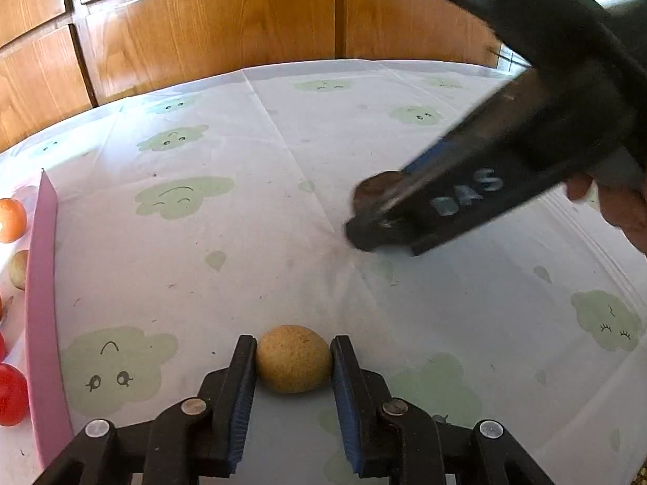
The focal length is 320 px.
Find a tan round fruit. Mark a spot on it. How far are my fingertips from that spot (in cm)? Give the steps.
Where the fingertips would meet: pixel (291, 344), depth ≈ 13.1 cm
Tan round fruit: pixel (293, 358), depth ≈ 10.6 cm
Ahead = object depth − fingertip depth = 10.6 − 13.1 = -2.5 cm
Right of the fingertips ≈ 0.1 cm
Down from the fingertips ≈ -0.2 cm
Total distance = √(ahead² + right² + down²) = √((-2.5)² + 0.1² + (-0.2)²) = 2.5 cm
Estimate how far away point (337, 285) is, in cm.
14.8
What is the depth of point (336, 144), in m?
0.238
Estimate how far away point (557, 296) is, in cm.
13.4
